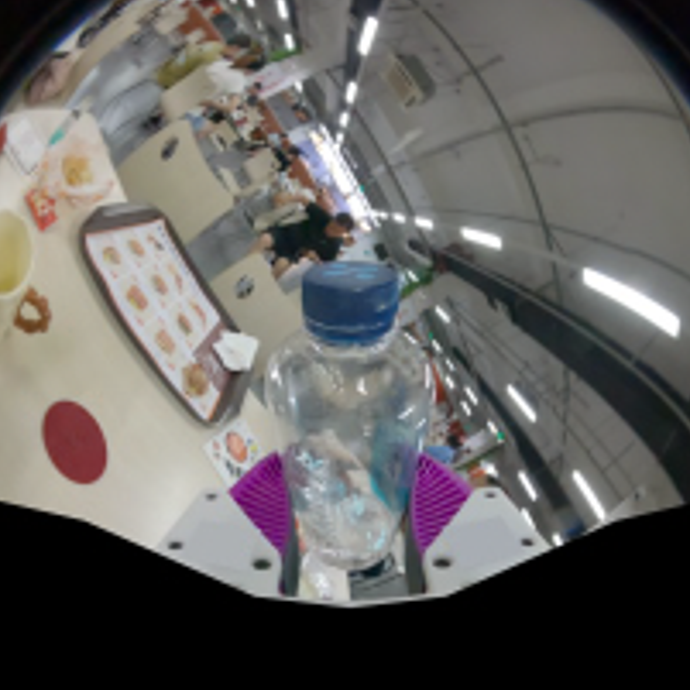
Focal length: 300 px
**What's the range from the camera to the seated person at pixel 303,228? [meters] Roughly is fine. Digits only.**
2.4

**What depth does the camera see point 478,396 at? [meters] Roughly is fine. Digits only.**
7.6

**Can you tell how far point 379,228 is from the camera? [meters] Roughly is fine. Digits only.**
7.5

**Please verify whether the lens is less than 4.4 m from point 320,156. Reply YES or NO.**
NO

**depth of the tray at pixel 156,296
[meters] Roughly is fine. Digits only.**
0.4

